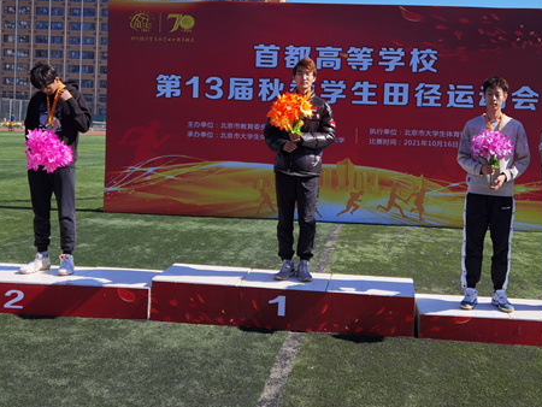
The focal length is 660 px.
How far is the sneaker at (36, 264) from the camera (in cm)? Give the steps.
Edge pixels: (19, 270), (50, 262)
Real size across the view ≈ 27.0 cm
Size in pixels = sqrt((50 - 19)^2 + (270 - 262)^2) = 32 px
Distance from the camera = focal length * real size / size in pixels = 660 * 27.0 / 32 = 556.9 cm
